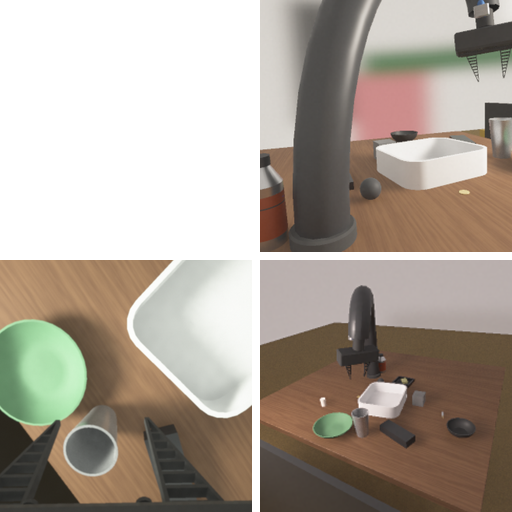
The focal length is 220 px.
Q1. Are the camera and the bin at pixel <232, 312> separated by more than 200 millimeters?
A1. Yes.

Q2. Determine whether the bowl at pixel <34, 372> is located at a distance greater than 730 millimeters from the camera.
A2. No.

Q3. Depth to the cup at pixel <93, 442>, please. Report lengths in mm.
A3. 333 millimeters.

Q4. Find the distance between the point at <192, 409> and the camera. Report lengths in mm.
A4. 359 millimeters.

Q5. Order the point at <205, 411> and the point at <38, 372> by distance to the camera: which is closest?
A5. The point at <205, 411>.

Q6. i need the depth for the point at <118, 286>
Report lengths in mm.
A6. 320 millimeters.

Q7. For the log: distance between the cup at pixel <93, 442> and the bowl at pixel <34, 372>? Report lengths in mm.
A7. 148 millimeters.

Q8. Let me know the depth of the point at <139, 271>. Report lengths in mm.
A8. 315 millimeters.

